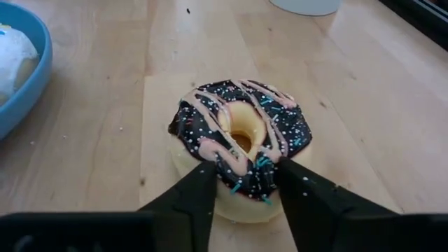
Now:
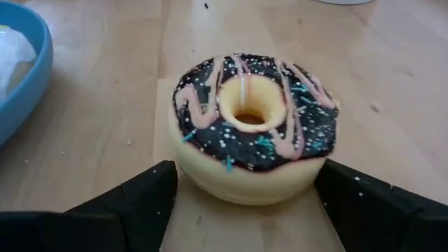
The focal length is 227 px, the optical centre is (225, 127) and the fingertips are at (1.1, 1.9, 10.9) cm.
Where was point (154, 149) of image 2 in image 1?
[142, 137]
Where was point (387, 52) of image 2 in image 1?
[339, 59]
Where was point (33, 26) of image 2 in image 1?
[32, 26]
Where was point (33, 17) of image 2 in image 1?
[32, 18]
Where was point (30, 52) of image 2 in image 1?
[32, 50]
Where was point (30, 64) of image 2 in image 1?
[33, 61]
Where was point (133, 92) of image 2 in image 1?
[123, 88]
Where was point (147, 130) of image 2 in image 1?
[136, 120]
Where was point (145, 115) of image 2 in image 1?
[134, 108]
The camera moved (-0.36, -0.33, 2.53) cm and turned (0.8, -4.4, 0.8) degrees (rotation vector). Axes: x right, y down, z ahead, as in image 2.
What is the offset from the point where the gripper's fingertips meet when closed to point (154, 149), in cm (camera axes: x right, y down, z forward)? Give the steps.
Same point in image 1: (142, 137)
Lens distortion: small
Corrected for the turn = (142, 137) rotated by (-0.8, 4.4, -0.8) degrees = (161, 141)
Parallax in y = 141 − 149 = -8 px, too small to triangulate
Depth ≈ 10.7 cm
Right of the camera = (x − centre x) × depth ÷ focal length = (154 − 225) × 10.7 ÷ 227 = -3.3 cm
Down from the camera = (y − centre y) × depth ÷ focal length = (149 − 127) × 10.7 ÷ 227 = 1.0 cm
From the fingertips = (right, down, depth) − fingertips = (-3.3, 1.0, 10.7) − (1.1, 1.9, 10.9) = (-4.4, -0.9, -0.2) cm
Between the fingers? maybe
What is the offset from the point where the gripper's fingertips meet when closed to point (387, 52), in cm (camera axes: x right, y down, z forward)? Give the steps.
Same point in image 1: (339, 59)
Lens distortion: small
Corrected for the turn = (339, 59) rotated by (-0.8, 4.4, -0.8) degrees = (360, 58)
Parallax in x = 360 − 387 = -27 px
Pixels from centre = 360 − 225 = 135 px
Depth = (focal length × move right − pixels from centre × move ahead) ÷ parallax = (227 × (-0.36) − 135 × 2.53) ÷ (-27) = (-81.72 − 341.55) ÷ (-27) = -423.27 ÷ (-27) = 15.7 cm
Right of the camera ≈ 11.4 cm
Down from the camera ≈ -5.3 cm
From the fingertips = (right, down, depth) − fingertips = (11.4, -5.3, 15.7) − (1.1, 1.9, 10.9) = (10.3, -7.2, 4.8) cm
Between the fingers? no
